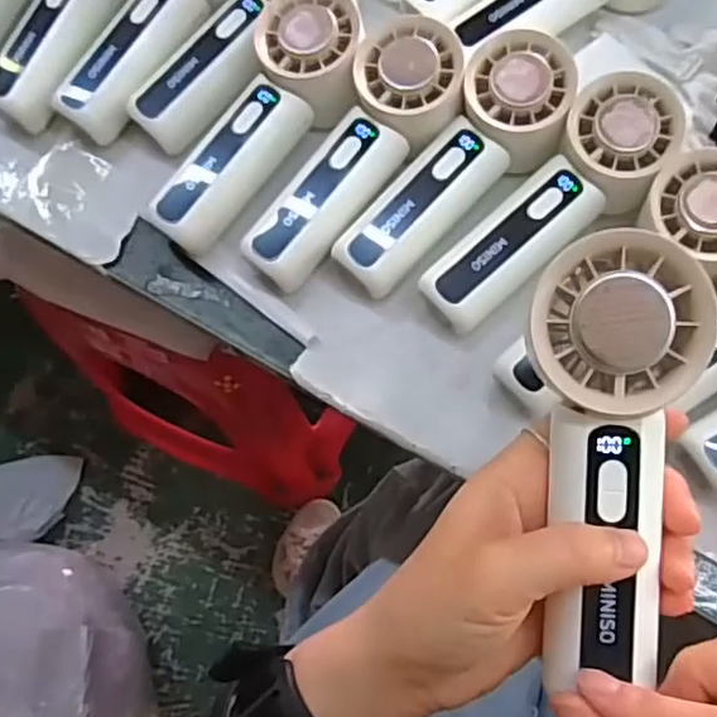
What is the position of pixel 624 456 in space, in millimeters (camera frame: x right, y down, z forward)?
(86, 32, 236)

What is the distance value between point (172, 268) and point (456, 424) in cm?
18.3

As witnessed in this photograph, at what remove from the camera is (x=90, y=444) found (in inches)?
47.48

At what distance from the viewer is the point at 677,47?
440 millimetres

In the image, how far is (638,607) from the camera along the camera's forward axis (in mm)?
234

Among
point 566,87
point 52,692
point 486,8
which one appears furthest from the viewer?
point 52,692

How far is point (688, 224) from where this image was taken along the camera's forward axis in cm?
35.4

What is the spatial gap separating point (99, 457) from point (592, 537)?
1085mm

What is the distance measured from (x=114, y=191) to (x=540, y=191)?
0.247m

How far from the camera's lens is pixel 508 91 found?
15.33 inches

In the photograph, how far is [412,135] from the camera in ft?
1.338

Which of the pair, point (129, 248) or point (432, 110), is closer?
point (432, 110)

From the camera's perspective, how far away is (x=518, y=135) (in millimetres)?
394

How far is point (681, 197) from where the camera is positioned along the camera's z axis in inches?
14.06

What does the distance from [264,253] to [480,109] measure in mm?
135

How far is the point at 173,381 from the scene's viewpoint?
0.800 metres

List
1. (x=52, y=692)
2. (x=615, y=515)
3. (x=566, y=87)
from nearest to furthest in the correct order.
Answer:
1. (x=615, y=515)
2. (x=566, y=87)
3. (x=52, y=692)

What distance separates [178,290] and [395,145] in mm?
144

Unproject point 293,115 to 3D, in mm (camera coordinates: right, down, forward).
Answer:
(-33, -132, 424)

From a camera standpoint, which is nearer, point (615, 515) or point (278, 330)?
point (615, 515)

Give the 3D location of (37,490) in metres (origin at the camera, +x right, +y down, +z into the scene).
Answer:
(-0.473, 0.200, 1.164)

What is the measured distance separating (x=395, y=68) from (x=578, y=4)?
0.408ft

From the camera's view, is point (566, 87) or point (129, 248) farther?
point (129, 248)
